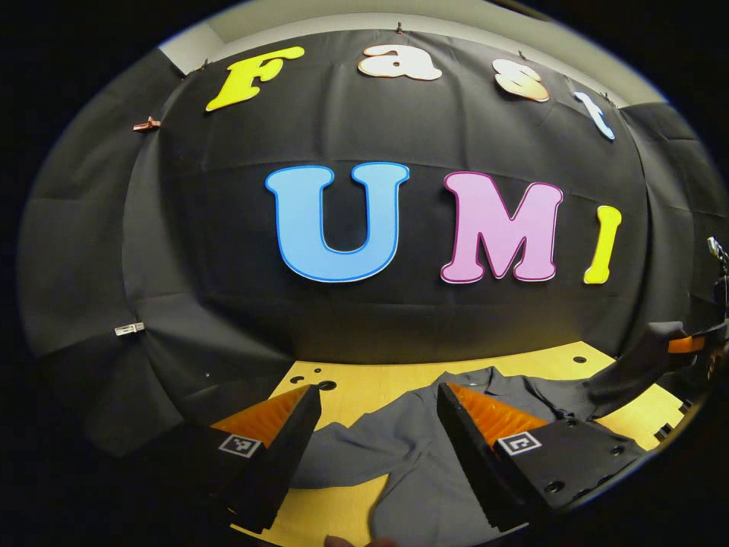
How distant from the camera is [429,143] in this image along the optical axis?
494 mm

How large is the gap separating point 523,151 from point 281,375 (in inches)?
41.85

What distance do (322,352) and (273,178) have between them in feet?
1.820

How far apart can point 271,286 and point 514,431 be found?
0.608 m

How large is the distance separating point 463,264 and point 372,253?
0.224 meters

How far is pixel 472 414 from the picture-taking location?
0.301 ft

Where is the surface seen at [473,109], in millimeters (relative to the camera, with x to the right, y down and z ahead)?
(281, -505, 458)

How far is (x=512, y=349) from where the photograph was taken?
25.21 inches

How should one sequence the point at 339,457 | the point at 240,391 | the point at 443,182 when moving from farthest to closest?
the point at 240,391, the point at 443,182, the point at 339,457

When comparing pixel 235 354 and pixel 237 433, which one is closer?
pixel 237 433

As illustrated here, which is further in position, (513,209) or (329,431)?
(513,209)

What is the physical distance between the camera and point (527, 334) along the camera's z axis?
62.1 centimetres

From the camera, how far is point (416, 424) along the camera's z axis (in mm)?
398

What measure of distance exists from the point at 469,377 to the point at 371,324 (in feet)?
1.106

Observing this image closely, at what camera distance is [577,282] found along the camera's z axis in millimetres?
559

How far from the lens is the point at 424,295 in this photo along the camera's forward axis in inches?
23.53

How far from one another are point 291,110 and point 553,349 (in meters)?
1.190

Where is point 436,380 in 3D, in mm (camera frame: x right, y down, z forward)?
(194, 331, 584)

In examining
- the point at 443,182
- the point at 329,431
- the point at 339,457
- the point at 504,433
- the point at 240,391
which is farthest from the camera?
the point at 240,391

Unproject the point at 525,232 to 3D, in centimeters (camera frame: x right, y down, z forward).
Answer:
(41.4, -12.6, 52.4)

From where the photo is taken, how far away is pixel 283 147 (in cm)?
49.4

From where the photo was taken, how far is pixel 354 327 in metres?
0.631
